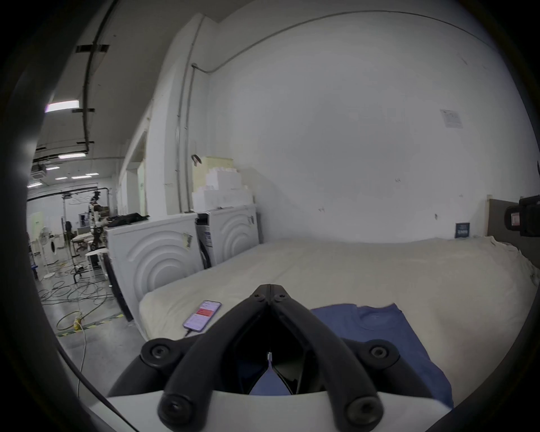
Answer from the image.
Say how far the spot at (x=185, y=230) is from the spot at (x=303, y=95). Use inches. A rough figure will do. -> 59 inches
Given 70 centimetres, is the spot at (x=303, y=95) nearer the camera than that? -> No
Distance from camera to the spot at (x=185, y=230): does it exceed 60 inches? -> No
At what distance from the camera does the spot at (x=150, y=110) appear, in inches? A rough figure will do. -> 71 inches
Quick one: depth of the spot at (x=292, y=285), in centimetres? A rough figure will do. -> 63 centimetres
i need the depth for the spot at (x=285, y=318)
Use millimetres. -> 72 millimetres
